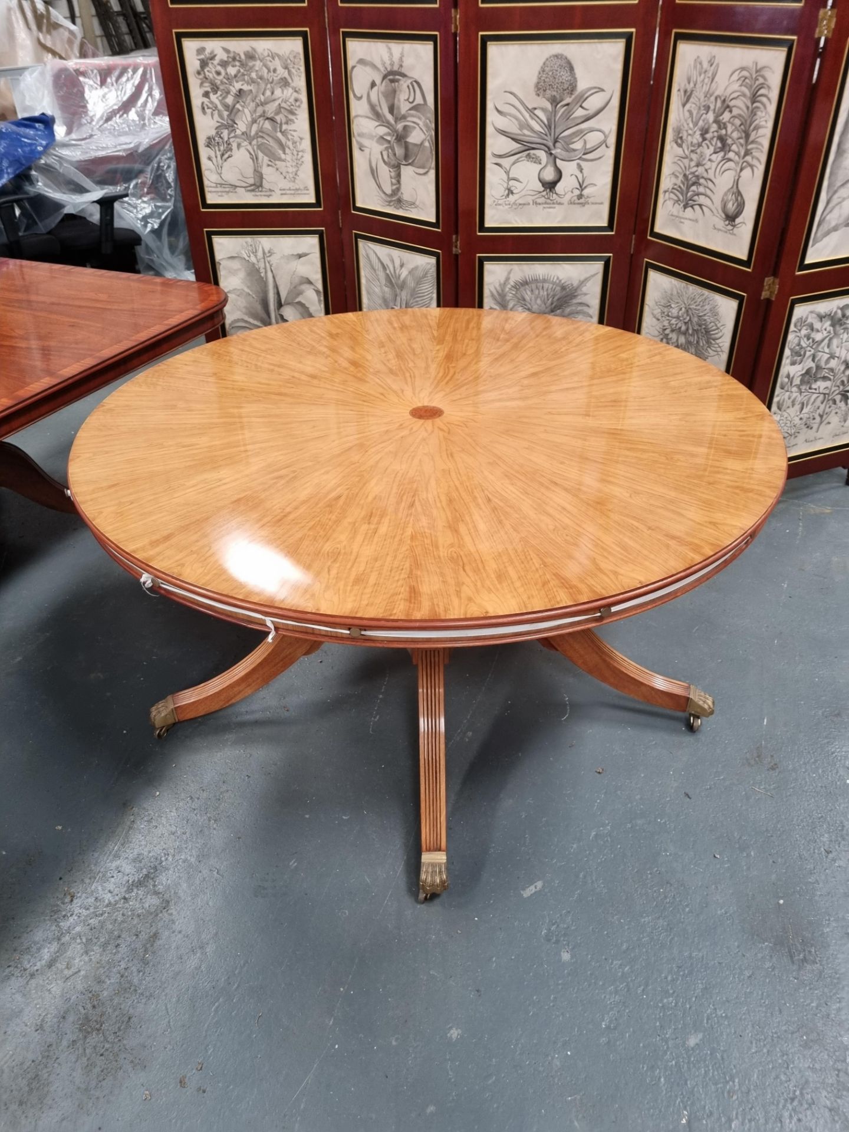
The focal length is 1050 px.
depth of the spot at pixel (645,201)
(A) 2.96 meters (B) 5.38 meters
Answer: A
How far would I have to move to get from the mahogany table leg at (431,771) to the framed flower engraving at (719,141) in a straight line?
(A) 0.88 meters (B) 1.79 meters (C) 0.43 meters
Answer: B
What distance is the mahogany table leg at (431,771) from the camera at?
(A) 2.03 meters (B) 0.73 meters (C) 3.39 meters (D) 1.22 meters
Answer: A
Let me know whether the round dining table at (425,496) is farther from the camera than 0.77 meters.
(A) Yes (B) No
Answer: A
